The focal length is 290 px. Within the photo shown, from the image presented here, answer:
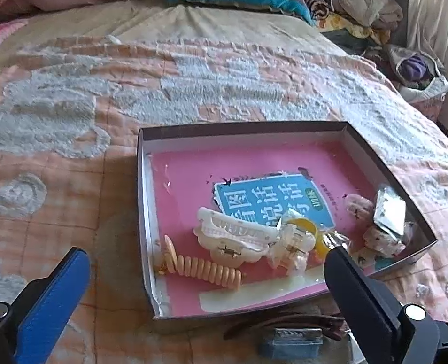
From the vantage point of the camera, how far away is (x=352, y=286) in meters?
0.088

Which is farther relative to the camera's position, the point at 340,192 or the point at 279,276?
the point at 340,192

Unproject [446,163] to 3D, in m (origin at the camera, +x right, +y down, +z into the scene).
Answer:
(0.430, -0.029, 0.435)

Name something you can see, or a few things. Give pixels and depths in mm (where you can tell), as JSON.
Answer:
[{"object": "dark brown clip", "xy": [281, 324], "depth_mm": 200}, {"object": "orange spiral hair tie", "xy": [206, 270]}, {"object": "silver packet", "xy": [389, 211], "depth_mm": 280}, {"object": "shallow box", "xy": [244, 127], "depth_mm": 366}]

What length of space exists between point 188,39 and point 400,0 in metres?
1.674

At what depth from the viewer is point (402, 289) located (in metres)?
0.255

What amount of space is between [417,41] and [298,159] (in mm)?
1721

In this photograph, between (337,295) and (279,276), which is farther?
(279,276)

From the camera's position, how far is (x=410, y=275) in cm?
26.8

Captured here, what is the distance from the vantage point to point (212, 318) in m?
0.192

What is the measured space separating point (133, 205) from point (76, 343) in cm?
15.3

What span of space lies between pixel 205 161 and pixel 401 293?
27.7cm

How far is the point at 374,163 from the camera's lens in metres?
0.359

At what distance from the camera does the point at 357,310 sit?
0.083 meters

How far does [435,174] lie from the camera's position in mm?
402

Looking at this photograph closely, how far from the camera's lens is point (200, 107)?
44.2 cm

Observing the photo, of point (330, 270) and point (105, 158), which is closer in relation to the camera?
point (330, 270)

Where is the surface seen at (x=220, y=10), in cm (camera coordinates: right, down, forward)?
(-0.3, -65.3, 97.1)
